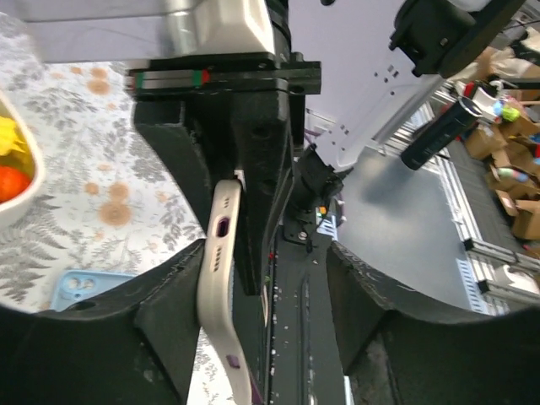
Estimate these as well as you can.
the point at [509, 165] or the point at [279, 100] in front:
point at [279, 100]
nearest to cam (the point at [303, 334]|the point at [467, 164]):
point at [303, 334]
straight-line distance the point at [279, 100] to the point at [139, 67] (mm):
59
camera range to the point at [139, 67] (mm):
131
